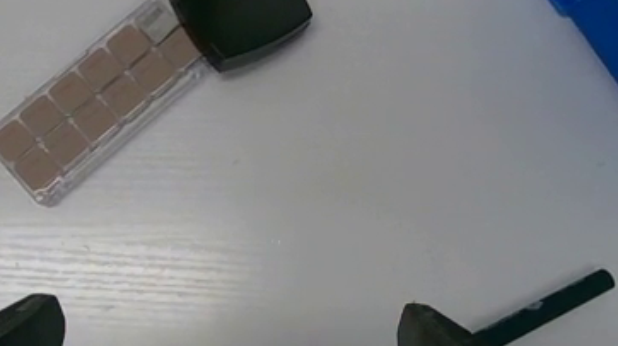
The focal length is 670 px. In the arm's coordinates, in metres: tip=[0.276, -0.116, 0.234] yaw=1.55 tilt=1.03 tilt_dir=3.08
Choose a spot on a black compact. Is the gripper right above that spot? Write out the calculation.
Black compact: pixel (239, 4)
Going straight down, the gripper lands at: (212, 328)
Gap right in the image ≈ 0.010 m
Gap up in the image ≈ 0.175 m
Image right, in the arm's axes = (cos(yaw), sin(yaw)) = (cos(1.55), sin(1.55)) = (0.021, 1.000)
Image up, in the arm's axes = (-sin(yaw), cos(yaw)) = (-1.000, 0.021)
Move = gap right * image right + gap up * image up = 0.010 * (0.021, 1.000) + 0.175 * (-1.000, 0.021) = (-0.175, 0.014) m
Target = tip + move = (0.276, -0.116) + (-0.175, 0.014) = (0.101, -0.102) m
Distance to move = sqrt((-0.175)^2 + 0.014^2) = 0.176 m
Lined up (within 0.02 m)? 0.176 >= 0.02, so no
